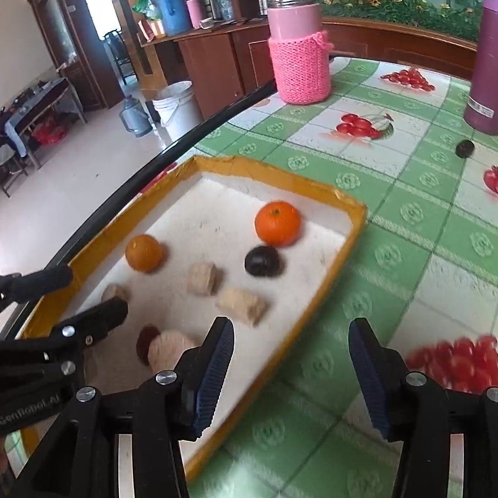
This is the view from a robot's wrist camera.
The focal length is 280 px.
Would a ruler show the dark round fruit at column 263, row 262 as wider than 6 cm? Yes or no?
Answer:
no
